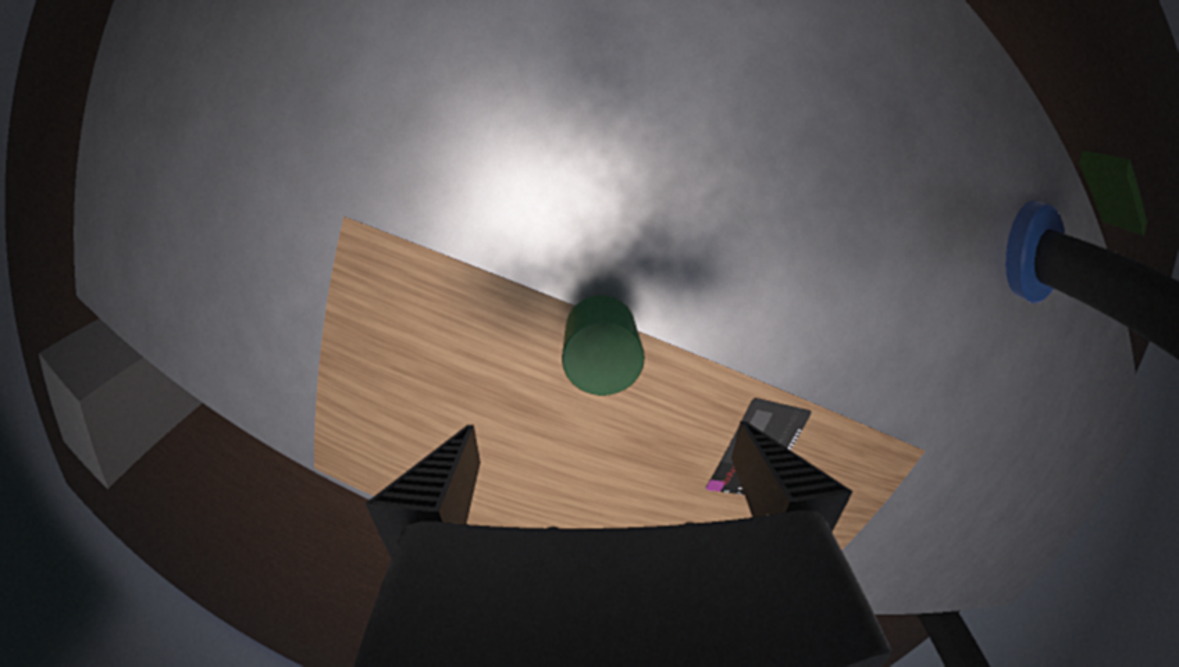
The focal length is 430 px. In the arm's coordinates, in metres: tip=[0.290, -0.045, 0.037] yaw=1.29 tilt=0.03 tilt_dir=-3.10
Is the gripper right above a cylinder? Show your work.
Cylinder: at (602, 346)
Spot straight below the gripper: (602, 361)
Error right in the picture ≈ 0.000 m
Error up in the picture ≈ 0.008 m
Picture right, in the arm's axes = (cos(yaw), sin(yaw)) = (cos(1.29), sin(1.29)) = (0.277, 0.961)
Picture up, in the arm's axes = (-sin(yaw), cos(yaw)) = (-0.961, 0.277)
Move = error right × picture right + error up × picture up = 0.000 × (0.277, 0.961) + 0.008 × (-0.961, 0.277) = (-0.008, 0.002) m
New position = tip + move = (0.290, -0.045) + (-0.008, 0.002) = (0.282, -0.043) m
Length of the move = √((-0.008)² + 0.002²) = 0.008 m
Lined up (within 0.02 m)? 0.008 < 0.02, so yes
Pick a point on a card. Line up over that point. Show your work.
Card: at (770, 421)
Spot straight below the gripper: (602, 361)
Error right in the picture ≈ 0.123 m
Error up in the picture ≈ -0.071 m
Picture right, in the arm's axes = (cos(yaw), sin(yaw)) = (cos(1.29), sin(1.29)) = (0.277, 0.961)
Picture up, in the arm's axes = (-sin(yaw), cos(yaw)) = (-0.961, 0.277)
Move = error right × picture right + error up × picture up = 0.123 × (0.277, 0.961) + (-0.071) × (-0.961, 0.277) = (0.102, 0.099) m
New position = tip + move = (0.290, -0.045) + (0.102, 0.099) = (0.392, 0.054) m
Length of the move = √(0.102² + 0.099²) = 0.142 m
Lined up already (within 0.02 m)? 0.142 ≥ 0.02, so no
